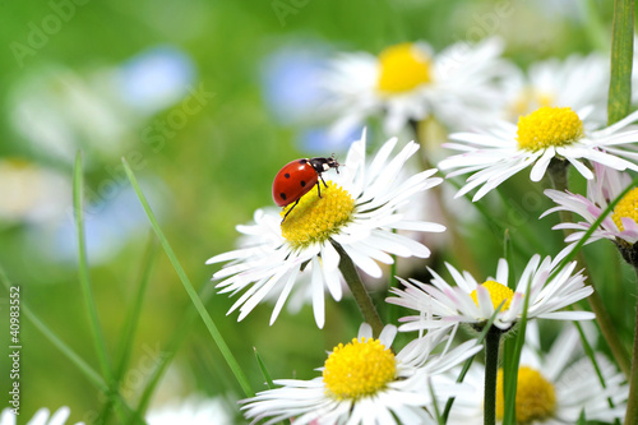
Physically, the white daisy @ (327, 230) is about 0.024 m in length.
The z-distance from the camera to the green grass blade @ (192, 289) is 0.114 m.
